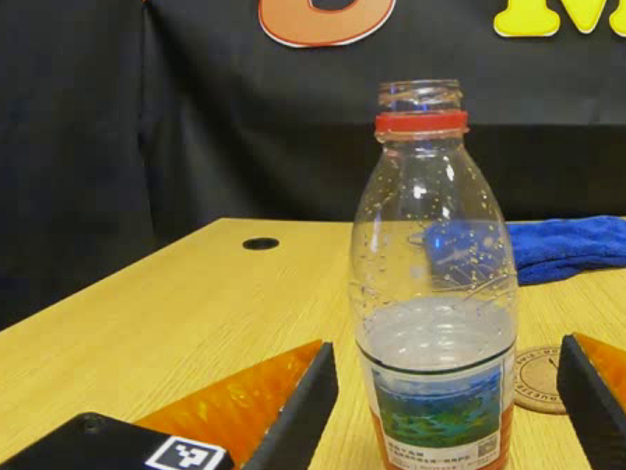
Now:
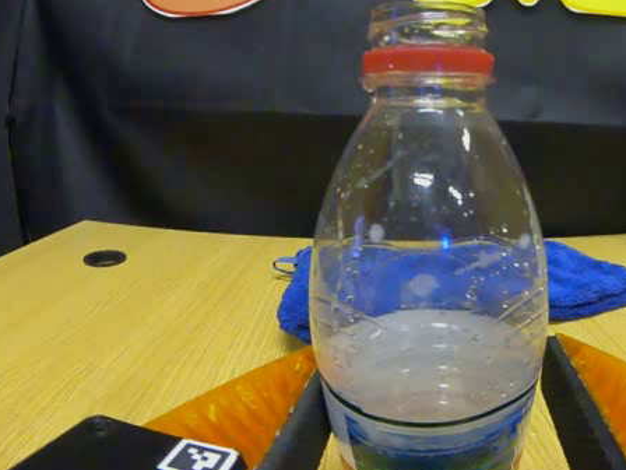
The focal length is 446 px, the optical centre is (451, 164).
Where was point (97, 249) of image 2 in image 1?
[251, 237]
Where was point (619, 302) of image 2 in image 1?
out of view
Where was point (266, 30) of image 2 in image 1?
[379, 58]
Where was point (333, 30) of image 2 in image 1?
[436, 58]
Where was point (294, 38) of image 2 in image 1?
[405, 64]
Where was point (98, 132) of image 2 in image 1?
[230, 142]
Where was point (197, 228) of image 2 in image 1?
[326, 218]
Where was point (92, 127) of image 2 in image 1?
[224, 138]
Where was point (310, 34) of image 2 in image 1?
[418, 61]
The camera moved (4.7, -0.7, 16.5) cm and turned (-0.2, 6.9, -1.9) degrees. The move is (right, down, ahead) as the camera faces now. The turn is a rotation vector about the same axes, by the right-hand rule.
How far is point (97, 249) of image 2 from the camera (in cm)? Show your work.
Same point in image 1: (251, 237)
Lens distortion: too large to triangulate
Depth ≈ 40.3 cm
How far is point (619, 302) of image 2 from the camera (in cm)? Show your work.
Same point in image 1: out of view, so can't triangulate
Depth ≈ 36.7 cm
